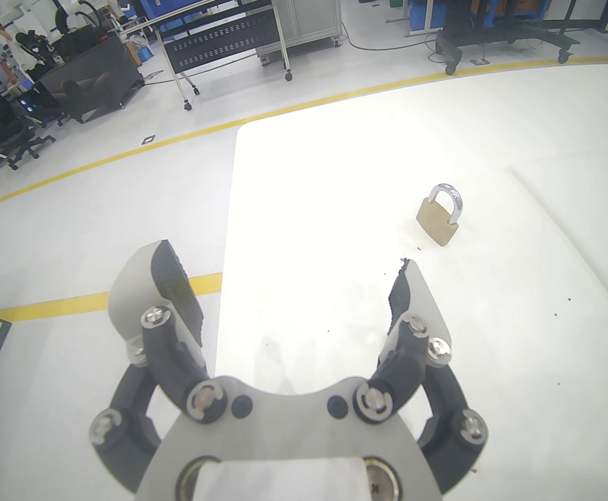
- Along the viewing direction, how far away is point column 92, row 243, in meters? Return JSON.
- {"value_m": 1.416}
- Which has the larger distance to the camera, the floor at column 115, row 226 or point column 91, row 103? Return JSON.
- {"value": "point column 91, row 103"}
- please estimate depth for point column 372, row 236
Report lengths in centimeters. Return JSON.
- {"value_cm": 27.5}
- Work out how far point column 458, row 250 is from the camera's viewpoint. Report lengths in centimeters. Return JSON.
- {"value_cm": 24.7}
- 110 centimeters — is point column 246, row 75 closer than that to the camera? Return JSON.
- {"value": false}
